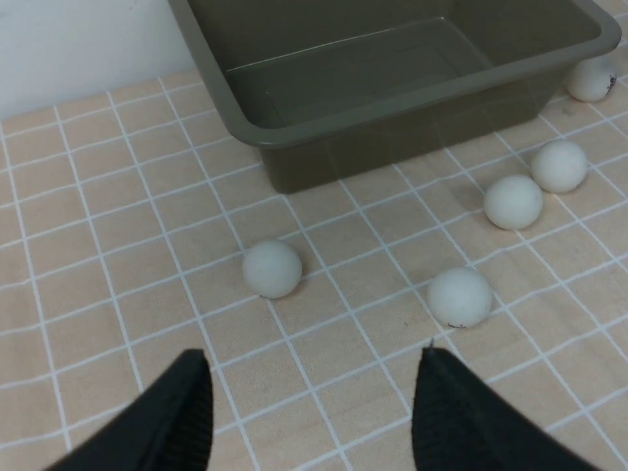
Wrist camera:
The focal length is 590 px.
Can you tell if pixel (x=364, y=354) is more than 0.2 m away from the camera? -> Yes
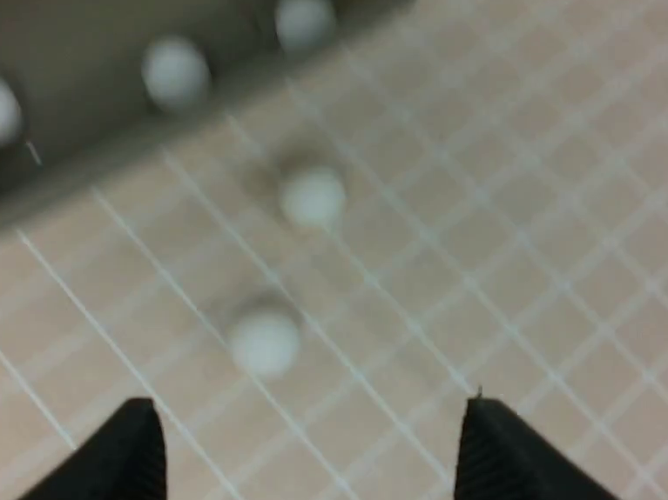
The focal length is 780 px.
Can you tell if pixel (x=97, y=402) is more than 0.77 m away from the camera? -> No
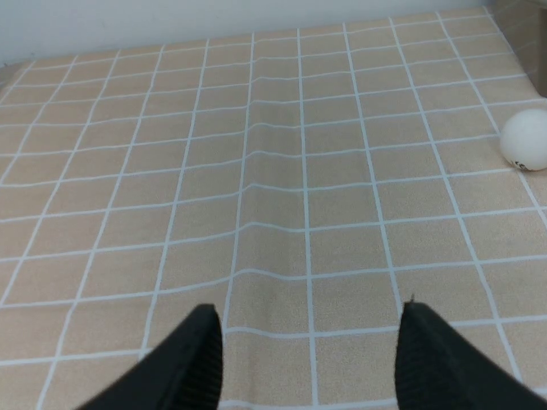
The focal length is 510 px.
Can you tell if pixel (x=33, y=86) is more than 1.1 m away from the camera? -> No
